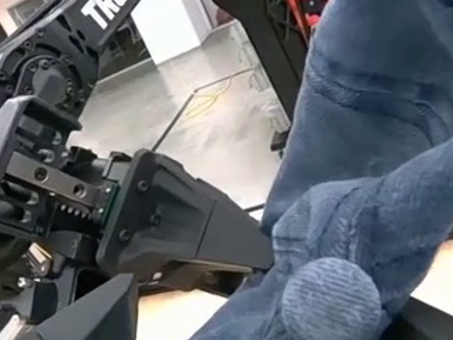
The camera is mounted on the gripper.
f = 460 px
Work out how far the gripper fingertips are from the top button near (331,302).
approx 41 mm
